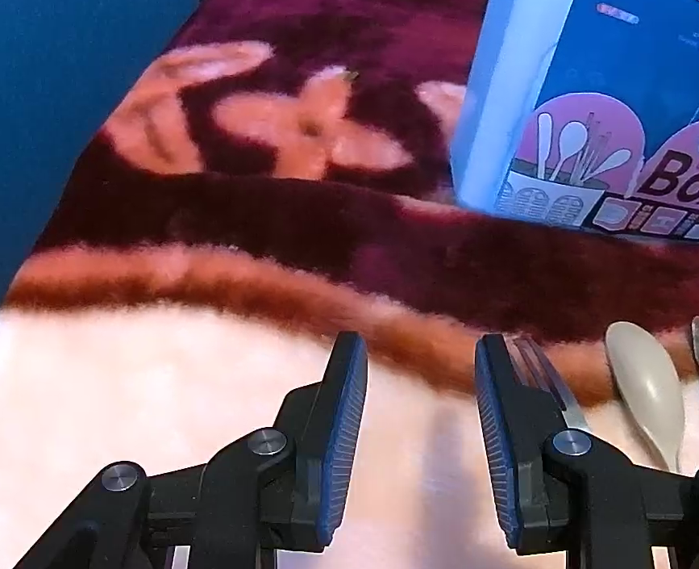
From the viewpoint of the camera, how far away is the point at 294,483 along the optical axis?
79 mm

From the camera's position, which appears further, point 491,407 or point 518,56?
point 518,56

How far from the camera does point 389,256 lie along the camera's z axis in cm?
18.7

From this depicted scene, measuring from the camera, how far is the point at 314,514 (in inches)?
2.84

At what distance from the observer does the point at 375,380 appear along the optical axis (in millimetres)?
156

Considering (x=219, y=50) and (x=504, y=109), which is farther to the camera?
(x=219, y=50)

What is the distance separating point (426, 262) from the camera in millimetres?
186

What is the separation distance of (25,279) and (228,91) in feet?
0.475

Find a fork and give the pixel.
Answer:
(541, 374)

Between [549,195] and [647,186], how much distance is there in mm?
44

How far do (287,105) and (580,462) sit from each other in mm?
224

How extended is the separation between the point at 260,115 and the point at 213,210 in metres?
0.075

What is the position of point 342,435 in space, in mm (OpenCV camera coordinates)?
(-2, 28, 90)

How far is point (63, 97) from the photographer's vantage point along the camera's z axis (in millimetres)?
433

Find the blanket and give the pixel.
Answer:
(155, 392)

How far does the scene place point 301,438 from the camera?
87 mm

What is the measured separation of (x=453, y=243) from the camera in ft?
0.636

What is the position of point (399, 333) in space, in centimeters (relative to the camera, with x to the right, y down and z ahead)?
(1.6, 1.7, 16.7)

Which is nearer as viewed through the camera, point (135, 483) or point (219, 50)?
point (135, 483)
